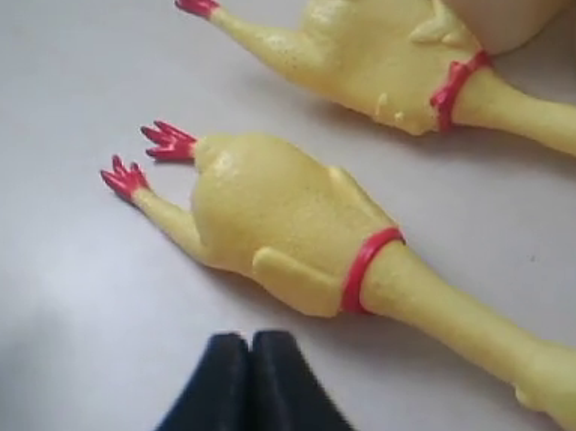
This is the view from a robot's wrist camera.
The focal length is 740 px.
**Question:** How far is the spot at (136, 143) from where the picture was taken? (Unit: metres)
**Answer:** 0.535 metres

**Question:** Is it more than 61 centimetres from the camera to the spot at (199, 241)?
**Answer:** no

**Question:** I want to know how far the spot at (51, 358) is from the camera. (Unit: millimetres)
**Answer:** 441 millimetres

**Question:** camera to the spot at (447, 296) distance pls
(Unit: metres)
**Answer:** 0.363 metres

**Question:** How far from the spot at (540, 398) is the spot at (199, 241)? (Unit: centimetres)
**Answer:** 20.5 centimetres

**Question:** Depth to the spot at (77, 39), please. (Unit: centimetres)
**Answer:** 62.6 centimetres

